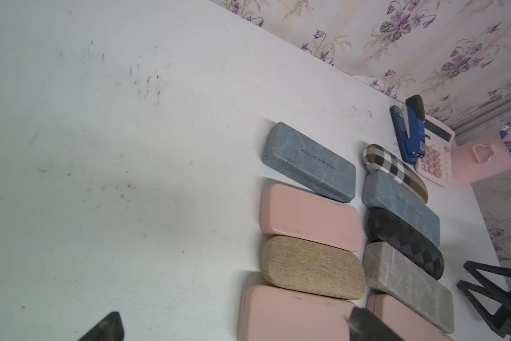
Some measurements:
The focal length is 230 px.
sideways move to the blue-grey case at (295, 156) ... 8.5 cm right.
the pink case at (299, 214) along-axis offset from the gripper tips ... 21.5 cm.
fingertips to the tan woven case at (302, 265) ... 22.1 cm.
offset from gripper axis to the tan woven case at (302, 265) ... 7.9 cm right / 12.7 cm down.
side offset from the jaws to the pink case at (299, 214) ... 8.4 cm right.
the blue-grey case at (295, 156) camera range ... 35.8 cm.
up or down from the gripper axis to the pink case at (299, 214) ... Down.
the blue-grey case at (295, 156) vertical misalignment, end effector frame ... 2.9 cm down.
